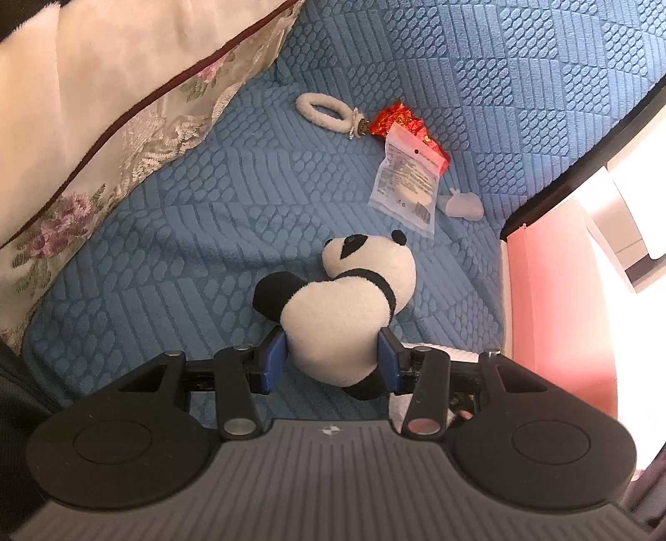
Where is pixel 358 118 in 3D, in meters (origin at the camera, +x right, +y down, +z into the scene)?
(0.029, -0.157, 0.319)

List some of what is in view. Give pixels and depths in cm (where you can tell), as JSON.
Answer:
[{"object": "white fluffy hair tie", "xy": [325, 110]}, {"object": "clear plastic packet", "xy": [406, 181]}, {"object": "red foil wrapper", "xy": [400, 121], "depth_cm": 32.6}, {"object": "blue quilted sofa seat", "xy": [187, 233], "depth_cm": 19.4}, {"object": "plush panda", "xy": [346, 300], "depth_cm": 13.8}, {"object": "floral cushion", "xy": [125, 125], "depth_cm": 13.4}]

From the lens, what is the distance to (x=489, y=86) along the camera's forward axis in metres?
0.274

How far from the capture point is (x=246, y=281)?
0.201 m

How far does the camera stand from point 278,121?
0.283 meters

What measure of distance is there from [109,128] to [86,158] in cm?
1.9

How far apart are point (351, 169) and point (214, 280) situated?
0.177 metres

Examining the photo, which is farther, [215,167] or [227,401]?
[215,167]

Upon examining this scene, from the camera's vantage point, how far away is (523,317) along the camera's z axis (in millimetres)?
310

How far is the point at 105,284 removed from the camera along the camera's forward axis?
0.156m

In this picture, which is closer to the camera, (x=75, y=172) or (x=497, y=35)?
(x=75, y=172)

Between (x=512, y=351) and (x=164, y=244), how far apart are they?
0.353 meters

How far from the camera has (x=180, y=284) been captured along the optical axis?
17.9 centimetres

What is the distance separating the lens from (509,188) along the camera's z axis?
0.351 m

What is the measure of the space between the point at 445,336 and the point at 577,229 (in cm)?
21.7

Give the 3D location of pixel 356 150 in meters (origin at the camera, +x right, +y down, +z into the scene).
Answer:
(0.026, -0.116, 0.314)

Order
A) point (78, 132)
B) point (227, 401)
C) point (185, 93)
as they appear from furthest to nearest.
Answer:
point (185, 93) → point (78, 132) → point (227, 401)

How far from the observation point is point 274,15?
19.4 cm
